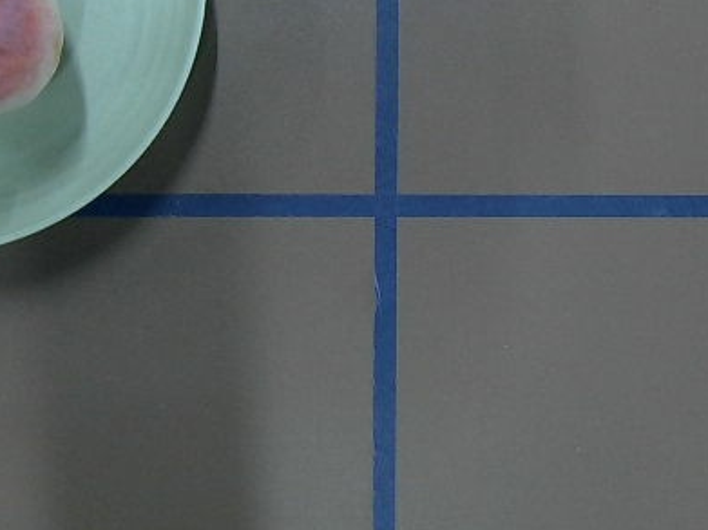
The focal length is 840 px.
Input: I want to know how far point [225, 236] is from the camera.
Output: Point [225, 236] sits about 37.6 cm away.
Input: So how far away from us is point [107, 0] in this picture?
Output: Looks like 36.9 cm.
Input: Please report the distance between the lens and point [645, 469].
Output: Depth: 37.9 cm.
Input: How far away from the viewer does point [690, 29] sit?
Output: Its depth is about 37.8 cm.
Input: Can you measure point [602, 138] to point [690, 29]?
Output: Looks like 6.5 cm.
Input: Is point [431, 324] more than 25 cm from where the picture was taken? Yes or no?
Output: Yes.
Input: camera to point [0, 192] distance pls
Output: Its depth is about 36.2 cm.
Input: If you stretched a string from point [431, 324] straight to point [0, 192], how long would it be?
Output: About 19.7 cm, straight-line.
